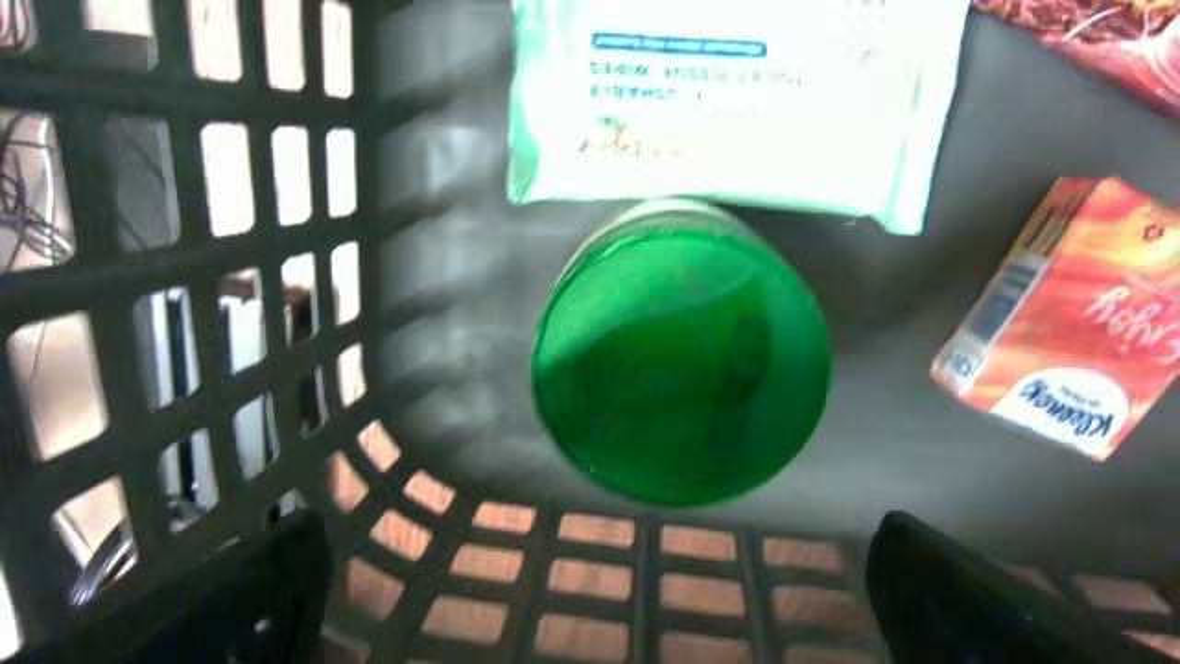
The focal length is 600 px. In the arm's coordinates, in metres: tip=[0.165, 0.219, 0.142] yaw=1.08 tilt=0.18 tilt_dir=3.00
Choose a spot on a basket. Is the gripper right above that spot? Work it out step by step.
Basket: pixel (166, 277)
Spot straight below the gripper: (601, 426)
Offset right in the picture: about -0.094 m
Offset up in the picture: about 0.034 m
Picture right, in the arm's axes = (cos(yaw), sin(yaw)) = (cos(1.08), sin(1.08)) = (0.471, 0.882)
Picture up, in the arm's axes = (-sin(yaw), cos(yaw)) = (-0.882, 0.471)
Move = offset right * picture right + offset up * picture up = -0.094 * (0.471, 0.882) + 0.034 * (-0.882, 0.471) = (-0.074, -0.067) m
Goal = tip + move = (0.165, 0.219) + (-0.074, -0.067) = (0.091, 0.152) m
Distance to move = sqrt((-0.074)^2 + (-0.067)^2) = 0.100 m
Lined up (within 0.02 m)? 0.100 >= 0.02, so no
